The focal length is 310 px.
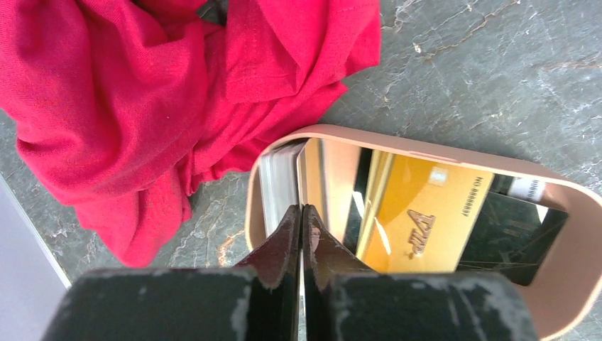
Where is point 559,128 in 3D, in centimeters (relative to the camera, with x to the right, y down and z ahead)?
(14.4, -2.4, 17.3)

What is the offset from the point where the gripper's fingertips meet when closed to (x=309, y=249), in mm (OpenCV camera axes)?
(3, 4, -60)

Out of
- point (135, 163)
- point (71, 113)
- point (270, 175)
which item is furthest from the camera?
point (270, 175)

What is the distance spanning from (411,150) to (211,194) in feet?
0.496

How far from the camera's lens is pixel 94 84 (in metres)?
0.131

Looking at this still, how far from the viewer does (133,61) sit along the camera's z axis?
0.457ft

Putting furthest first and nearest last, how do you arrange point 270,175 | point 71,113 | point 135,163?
point 270,175 → point 135,163 → point 71,113

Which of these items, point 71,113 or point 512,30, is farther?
point 512,30

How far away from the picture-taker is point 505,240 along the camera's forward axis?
0.187 meters

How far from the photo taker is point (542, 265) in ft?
0.604

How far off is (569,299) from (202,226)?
0.791ft

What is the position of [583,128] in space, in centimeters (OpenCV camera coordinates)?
(15.5, -2.4, 17.0)

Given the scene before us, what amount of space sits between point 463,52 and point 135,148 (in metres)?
0.179

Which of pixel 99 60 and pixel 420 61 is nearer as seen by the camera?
pixel 99 60

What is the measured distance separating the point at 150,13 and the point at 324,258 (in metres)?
0.149

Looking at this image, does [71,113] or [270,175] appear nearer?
[71,113]

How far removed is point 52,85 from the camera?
0.115 meters

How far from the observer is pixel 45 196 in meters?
0.277

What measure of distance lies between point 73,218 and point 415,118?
11.96 inches

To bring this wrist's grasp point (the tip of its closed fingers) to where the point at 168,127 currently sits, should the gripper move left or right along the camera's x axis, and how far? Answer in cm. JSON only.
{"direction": "left", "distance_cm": 6.5}

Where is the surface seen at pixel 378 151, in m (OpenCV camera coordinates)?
(0.042, -0.011, 0.178)

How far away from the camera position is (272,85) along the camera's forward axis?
6.65 inches

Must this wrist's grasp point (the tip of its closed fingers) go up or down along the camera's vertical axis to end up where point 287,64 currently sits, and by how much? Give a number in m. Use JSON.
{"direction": "up", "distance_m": 0.076}

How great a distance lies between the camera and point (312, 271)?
71 mm

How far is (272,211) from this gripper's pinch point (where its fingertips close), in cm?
2.5

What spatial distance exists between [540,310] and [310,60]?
18.8 cm

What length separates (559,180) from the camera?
0.484 ft
